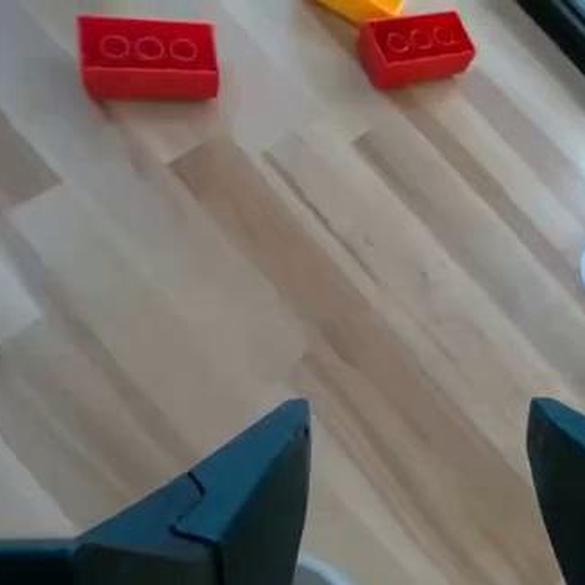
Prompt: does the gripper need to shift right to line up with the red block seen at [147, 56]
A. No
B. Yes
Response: A

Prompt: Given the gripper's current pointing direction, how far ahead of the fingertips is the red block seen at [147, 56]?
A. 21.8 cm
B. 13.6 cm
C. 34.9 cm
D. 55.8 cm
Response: A

